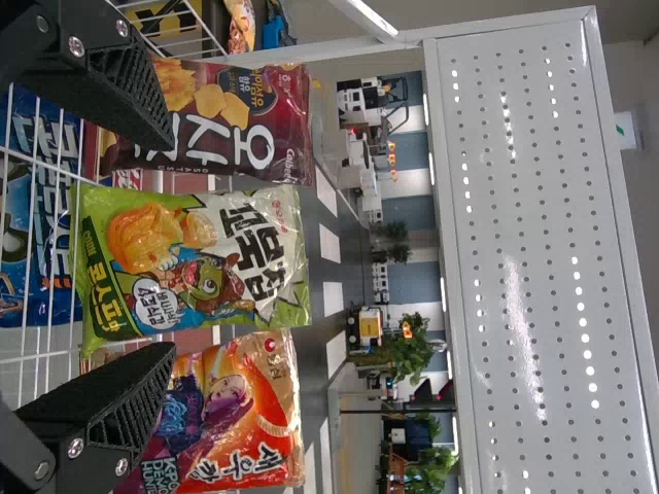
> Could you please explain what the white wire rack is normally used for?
It is normally used for holding and displaying goods.
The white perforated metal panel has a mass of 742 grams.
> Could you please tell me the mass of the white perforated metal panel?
742 grams
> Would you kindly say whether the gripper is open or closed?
It is open.
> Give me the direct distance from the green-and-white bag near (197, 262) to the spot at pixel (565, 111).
42.3cm.
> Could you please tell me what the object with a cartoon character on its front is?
It is a bag of snacks.
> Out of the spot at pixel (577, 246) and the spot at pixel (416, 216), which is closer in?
The spot at pixel (577, 246).
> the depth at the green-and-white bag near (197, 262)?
39.0cm.
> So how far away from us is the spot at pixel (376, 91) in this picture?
742.2cm.
